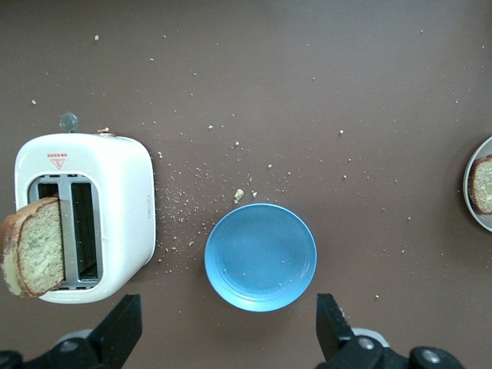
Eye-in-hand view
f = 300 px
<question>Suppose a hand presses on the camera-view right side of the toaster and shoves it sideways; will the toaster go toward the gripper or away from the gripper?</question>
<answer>Away from the gripper.</answer>
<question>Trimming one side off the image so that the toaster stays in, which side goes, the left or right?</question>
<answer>Right.</answer>
